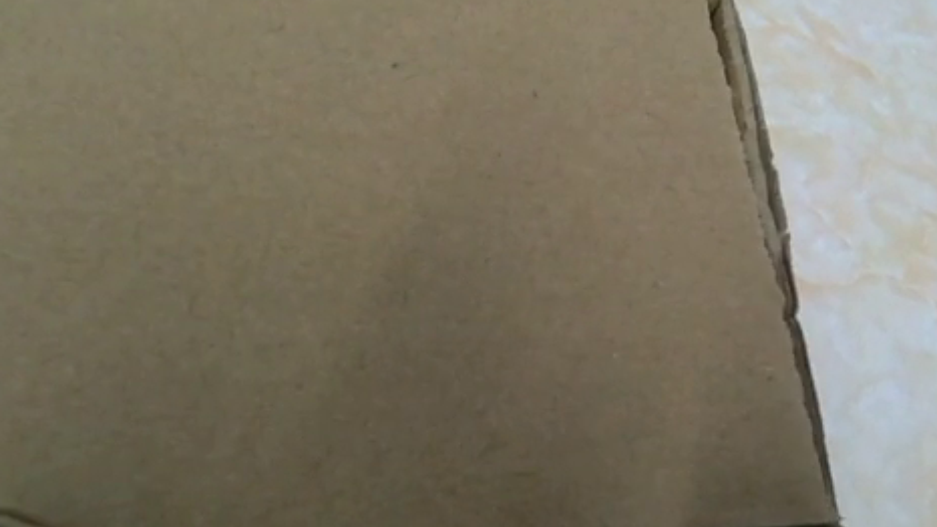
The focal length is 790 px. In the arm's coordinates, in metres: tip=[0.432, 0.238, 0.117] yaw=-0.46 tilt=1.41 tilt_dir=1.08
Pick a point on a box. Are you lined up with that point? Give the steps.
Box: at (344, 246)
Spot straight below the gripper: (545, 419)
Offset right in the image ≈ -0.035 m
Offset up in the image ≈ -0.015 m (measured in the arm's xy plane; from this camera angle, the point appears above the landing spot)
Image right, in the arm's axes = (cos(yaw), sin(yaw)) = (cos(-0.46), sin(-0.46)) = (0.896, -0.444)
Image up, in the arm's axes = (-sin(yaw), cos(yaw)) = (0.444, 0.896)
Move = offset right × image right + offset up × image up = -0.035 × (0.896, -0.444) + (-0.015) × (0.444, 0.896) = (-0.038, 0.002) m
New position = tip + move = (0.432, 0.238) + (-0.038, 0.002) = (0.394, 0.240) m
Distance to move = √((-0.038)² + 0.002²) = 0.038 m
Lined up (within 0.02 m)? 0.038 ≥ 0.02, so no
